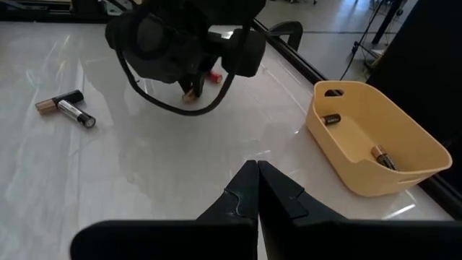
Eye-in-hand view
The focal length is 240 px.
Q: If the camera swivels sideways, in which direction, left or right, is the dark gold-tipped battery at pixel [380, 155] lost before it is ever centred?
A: Left.
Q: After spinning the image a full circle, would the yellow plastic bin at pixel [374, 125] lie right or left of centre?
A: Right.
